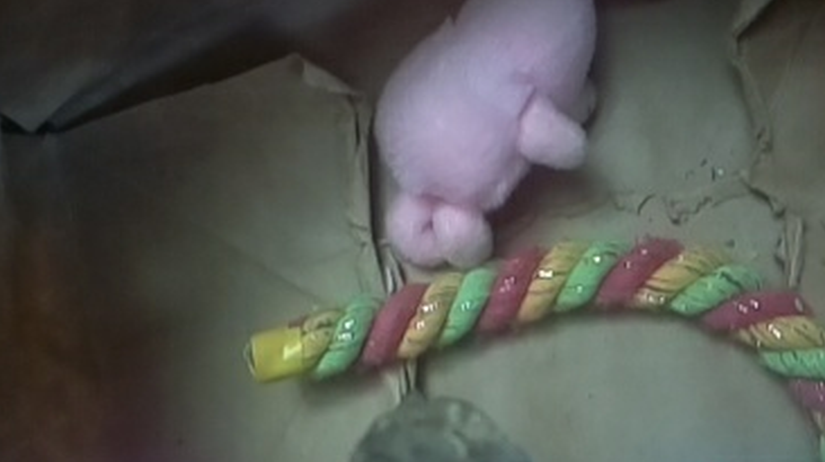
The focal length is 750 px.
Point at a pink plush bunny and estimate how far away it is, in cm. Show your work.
Position in the image: (492, 95)
Endpoints: (462, 6), (589, 111)
Span in pixels = √((589 − 462)² + (111 − 6)²) = 165 px
Real span ≈ 3.9 cm
Depth = focal length × real span / span in pixels = 750 × 3.9 / 165 = 17.7 cm
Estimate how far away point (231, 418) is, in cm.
20.8
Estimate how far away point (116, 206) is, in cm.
21.5
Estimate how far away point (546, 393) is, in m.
0.195
